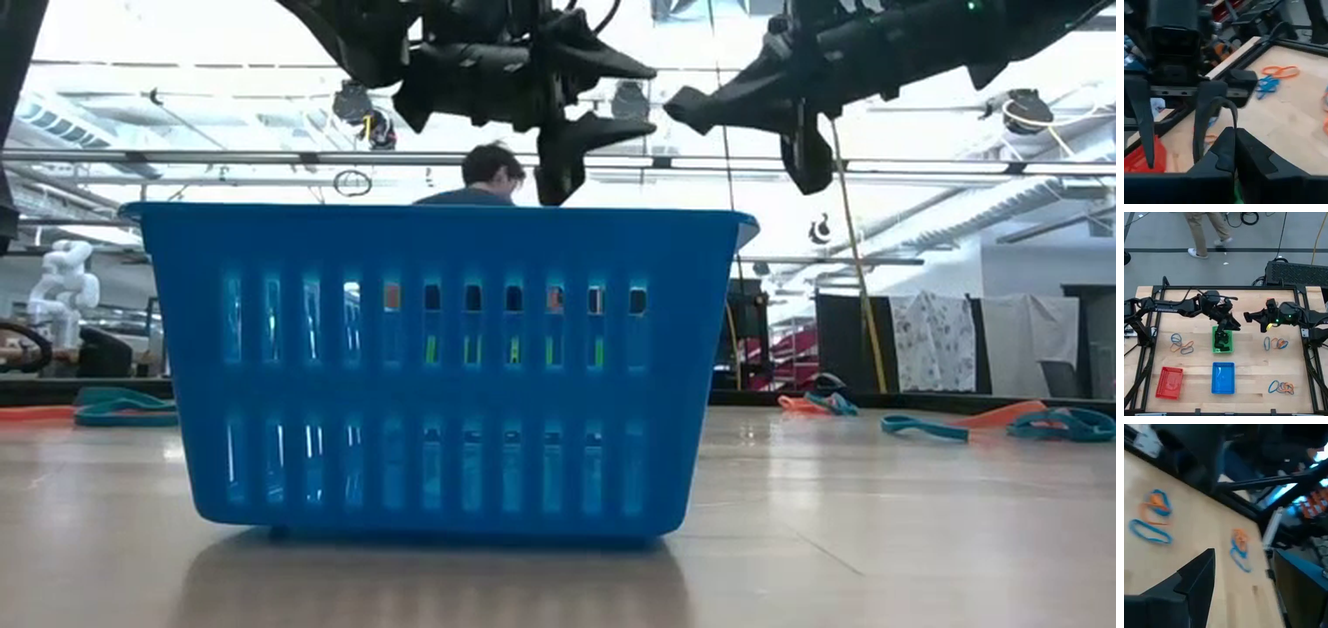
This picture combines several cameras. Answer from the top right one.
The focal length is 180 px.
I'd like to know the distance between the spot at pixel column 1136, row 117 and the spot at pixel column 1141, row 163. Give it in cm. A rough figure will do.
51 centimeters
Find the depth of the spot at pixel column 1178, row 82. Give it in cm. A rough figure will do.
19 centimeters
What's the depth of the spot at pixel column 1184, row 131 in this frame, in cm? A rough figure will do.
60 centimeters
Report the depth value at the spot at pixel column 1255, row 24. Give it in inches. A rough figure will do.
74 inches
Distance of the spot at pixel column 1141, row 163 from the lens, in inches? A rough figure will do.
23 inches
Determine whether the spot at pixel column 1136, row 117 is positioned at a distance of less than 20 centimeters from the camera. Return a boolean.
True
